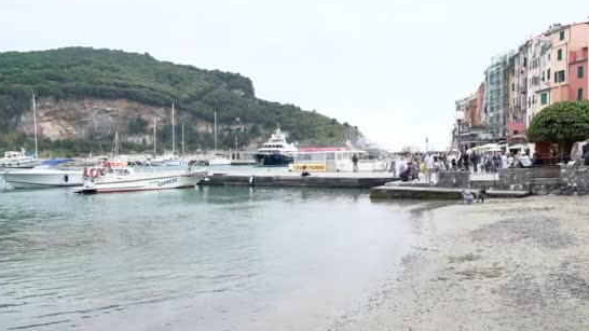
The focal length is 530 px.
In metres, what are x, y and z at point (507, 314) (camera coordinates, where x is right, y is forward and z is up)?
(3.29, 8.12, -2.30)

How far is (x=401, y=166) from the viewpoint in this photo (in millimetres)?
38548

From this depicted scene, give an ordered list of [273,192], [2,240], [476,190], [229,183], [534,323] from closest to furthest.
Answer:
[534,323]
[2,240]
[476,190]
[273,192]
[229,183]

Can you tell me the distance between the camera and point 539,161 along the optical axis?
90.6 feet

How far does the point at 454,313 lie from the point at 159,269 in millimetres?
8060

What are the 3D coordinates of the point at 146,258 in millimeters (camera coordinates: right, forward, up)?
(-4302, 15391, -2692)

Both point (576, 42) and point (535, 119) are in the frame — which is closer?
point (535, 119)

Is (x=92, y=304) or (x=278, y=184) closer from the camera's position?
(x=92, y=304)

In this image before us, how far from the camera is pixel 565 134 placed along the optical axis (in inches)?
1101

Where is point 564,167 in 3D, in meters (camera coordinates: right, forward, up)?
(12.22, 23.84, -0.10)

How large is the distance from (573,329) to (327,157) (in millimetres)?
47276

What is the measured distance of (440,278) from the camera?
426 inches

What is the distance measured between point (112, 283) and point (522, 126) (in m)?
59.2

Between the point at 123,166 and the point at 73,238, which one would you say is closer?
the point at 73,238

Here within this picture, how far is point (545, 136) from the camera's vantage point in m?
28.9

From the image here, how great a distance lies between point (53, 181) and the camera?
53.4 meters

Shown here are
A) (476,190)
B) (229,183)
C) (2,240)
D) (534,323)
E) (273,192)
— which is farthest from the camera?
(229,183)

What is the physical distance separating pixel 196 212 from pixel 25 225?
8.22m

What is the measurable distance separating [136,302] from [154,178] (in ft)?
126

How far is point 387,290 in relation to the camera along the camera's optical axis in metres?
10.4

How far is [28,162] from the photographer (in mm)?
75463

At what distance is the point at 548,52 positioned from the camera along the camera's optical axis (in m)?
54.3

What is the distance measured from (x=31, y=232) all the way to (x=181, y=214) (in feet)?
25.9
